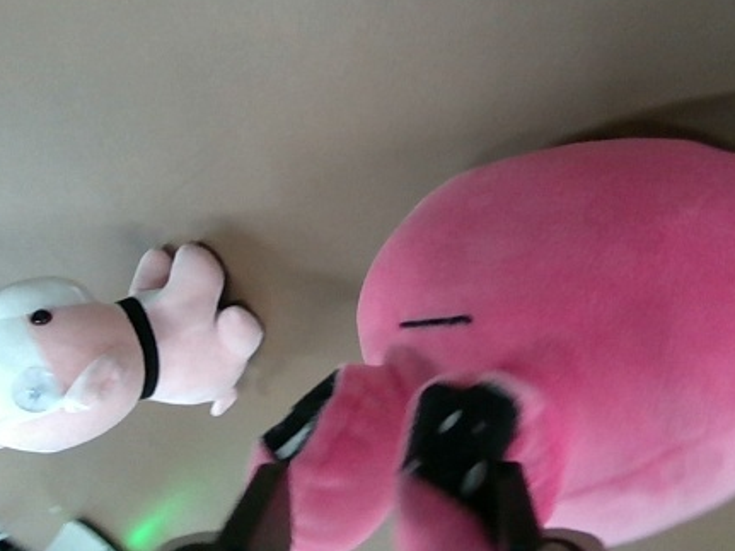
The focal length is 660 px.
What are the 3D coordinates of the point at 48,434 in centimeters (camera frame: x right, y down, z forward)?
(-19.4, 9.7, 42.5)

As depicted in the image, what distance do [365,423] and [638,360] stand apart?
0.082 m

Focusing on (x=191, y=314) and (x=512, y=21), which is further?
(x=191, y=314)

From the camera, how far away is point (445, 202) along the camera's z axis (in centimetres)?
25.2

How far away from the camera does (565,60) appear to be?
272 millimetres

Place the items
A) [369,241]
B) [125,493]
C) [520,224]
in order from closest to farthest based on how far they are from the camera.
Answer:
[520,224], [369,241], [125,493]

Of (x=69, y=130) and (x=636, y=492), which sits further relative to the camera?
(x=69, y=130)

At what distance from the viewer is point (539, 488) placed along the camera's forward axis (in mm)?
173

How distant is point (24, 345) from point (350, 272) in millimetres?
198

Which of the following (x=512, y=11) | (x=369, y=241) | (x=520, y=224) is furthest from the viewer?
(x=369, y=241)

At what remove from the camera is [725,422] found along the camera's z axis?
0.183 m

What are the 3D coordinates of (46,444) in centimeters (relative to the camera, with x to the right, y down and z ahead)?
(-19.9, 10.5, 43.6)

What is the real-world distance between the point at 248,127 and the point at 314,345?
169 millimetres

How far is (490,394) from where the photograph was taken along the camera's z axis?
0.548 ft

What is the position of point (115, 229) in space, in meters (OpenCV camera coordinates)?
(-0.206, -0.039, 0.563)

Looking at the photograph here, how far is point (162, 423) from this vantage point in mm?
735

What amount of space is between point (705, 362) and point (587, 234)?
53 millimetres

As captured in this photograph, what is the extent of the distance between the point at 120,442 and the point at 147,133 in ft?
1.659

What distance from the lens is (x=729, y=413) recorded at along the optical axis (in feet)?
0.601

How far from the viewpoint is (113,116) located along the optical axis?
48.0cm

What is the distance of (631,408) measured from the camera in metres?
0.186

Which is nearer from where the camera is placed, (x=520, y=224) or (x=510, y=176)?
(x=520, y=224)

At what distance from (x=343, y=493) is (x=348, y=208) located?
23.7 centimetres
